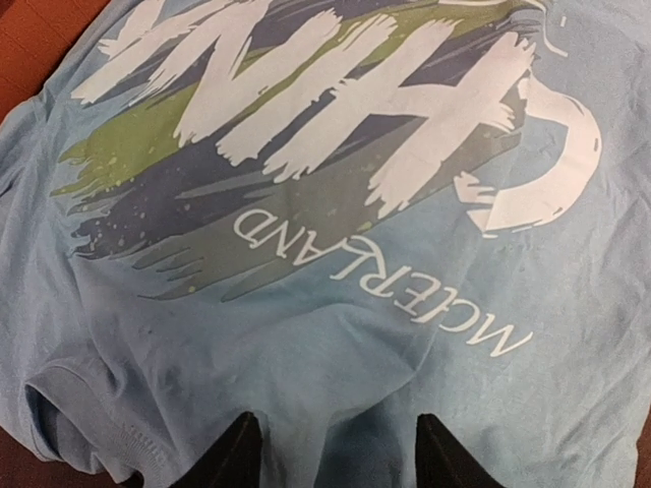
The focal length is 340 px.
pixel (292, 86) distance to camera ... 15 centimeters
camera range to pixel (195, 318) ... 12 centimeters
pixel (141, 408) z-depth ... 10 centimeters
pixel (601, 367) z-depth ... 10 centimeters
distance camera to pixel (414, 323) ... 11 centimeters
